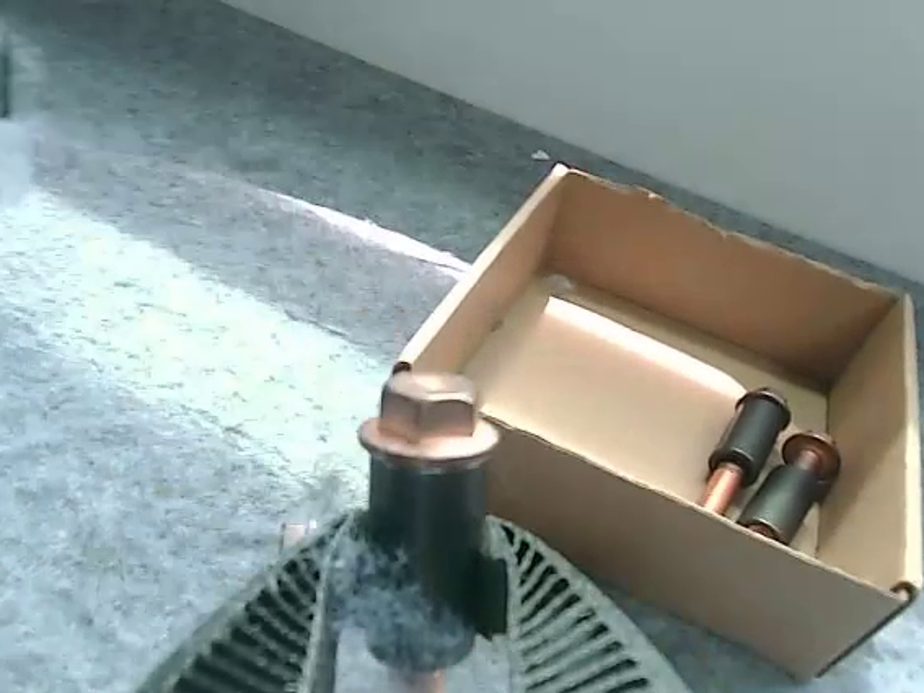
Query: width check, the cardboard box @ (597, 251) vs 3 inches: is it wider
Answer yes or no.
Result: Yes.
